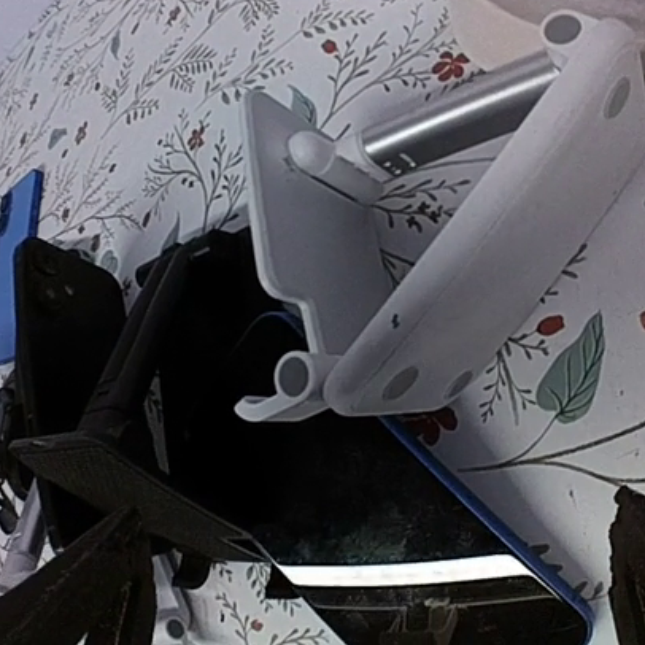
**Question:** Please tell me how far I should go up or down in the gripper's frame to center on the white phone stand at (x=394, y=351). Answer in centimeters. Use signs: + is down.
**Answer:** -2.3

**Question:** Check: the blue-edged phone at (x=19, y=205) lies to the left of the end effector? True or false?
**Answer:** True.

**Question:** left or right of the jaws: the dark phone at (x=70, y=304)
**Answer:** left

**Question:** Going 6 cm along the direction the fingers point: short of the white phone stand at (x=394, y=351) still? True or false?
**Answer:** False.

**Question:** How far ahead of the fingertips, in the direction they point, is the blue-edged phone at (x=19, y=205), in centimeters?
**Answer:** 28.3

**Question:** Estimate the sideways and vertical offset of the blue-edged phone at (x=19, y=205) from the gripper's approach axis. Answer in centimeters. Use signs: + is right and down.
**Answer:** -27.6, 2.6

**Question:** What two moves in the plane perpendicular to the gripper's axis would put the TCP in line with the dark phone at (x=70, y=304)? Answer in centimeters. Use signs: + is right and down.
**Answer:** -13.8, 2.3

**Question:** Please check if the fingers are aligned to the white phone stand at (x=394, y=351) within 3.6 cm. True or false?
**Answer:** True.

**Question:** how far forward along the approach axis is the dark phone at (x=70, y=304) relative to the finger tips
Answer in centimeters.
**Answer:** 12.8

